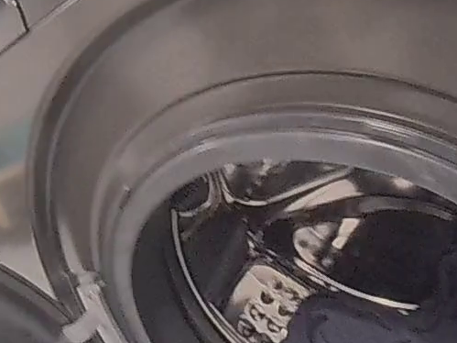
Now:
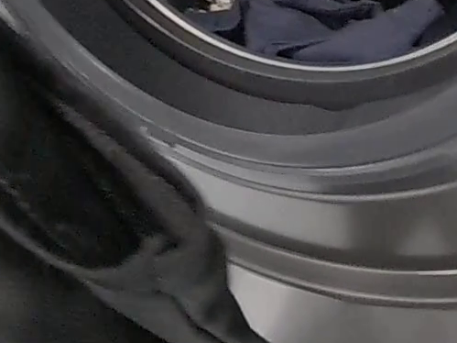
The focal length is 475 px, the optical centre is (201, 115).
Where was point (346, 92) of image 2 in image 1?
out of view
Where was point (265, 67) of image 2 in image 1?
out of view
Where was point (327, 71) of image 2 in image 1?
out of view
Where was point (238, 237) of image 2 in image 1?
out of view
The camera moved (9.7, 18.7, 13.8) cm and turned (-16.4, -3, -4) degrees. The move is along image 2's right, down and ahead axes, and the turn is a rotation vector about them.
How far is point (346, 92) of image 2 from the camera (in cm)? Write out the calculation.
Same point in image 1: out of view, so can't triangulate
Estimated depth: about 23.7 cm
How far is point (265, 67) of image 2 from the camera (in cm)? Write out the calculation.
Same point in image 1: out of view, so can't triangulate
Estimated depth: about 27.6 cm
